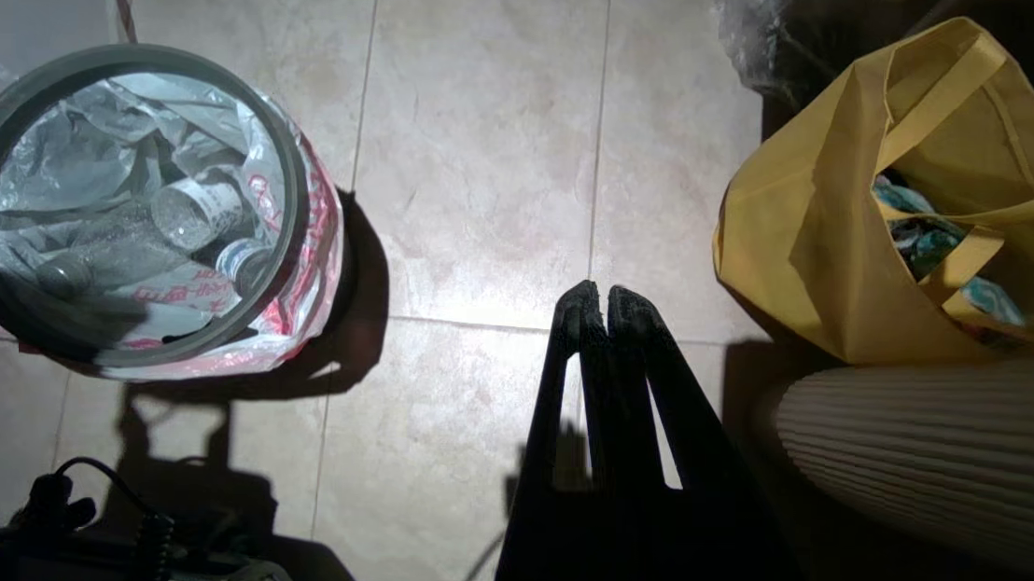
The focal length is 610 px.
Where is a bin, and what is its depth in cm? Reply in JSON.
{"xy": [299, 176], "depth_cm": 47.7}
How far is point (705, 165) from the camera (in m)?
0.774
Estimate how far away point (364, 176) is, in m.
0.747
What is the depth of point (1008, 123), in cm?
45.2
